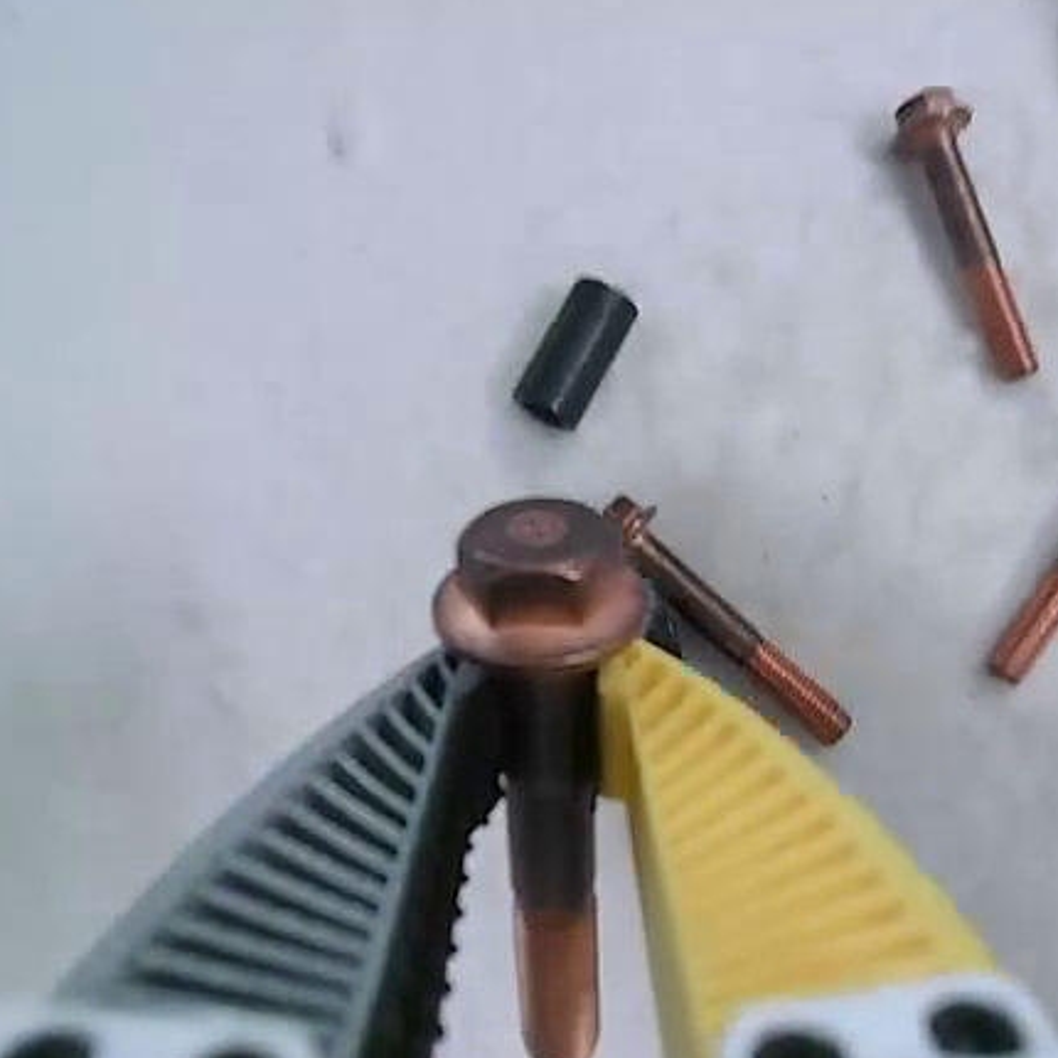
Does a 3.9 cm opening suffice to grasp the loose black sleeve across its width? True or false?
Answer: true
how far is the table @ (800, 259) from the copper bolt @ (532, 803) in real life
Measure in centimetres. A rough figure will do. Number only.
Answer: 20
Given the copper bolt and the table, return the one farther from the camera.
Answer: table
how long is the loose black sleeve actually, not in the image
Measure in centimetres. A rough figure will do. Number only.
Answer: 4
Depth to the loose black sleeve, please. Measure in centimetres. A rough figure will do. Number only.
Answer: 27
